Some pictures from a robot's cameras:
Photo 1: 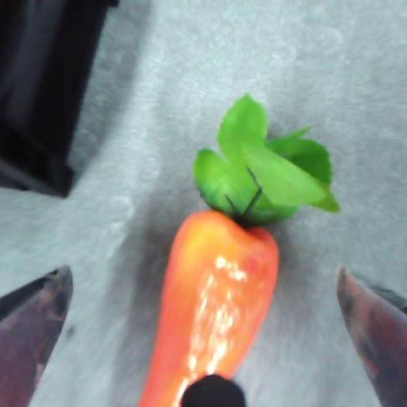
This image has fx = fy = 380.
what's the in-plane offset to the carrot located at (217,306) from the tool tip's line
0.4 cm to the right; 0.7 cm down
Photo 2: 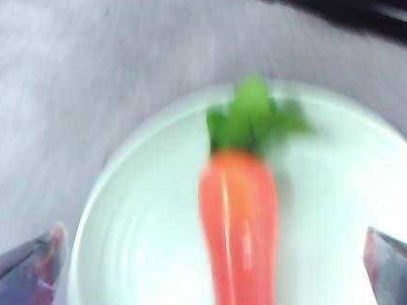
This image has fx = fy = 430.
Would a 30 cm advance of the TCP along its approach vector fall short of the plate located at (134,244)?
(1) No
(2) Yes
(1)
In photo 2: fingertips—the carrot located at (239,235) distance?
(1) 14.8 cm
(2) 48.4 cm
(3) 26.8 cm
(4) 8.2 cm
(4)
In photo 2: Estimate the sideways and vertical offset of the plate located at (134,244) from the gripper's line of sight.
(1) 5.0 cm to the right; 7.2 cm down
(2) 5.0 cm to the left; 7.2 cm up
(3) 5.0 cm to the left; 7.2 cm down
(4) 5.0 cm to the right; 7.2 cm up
(3)
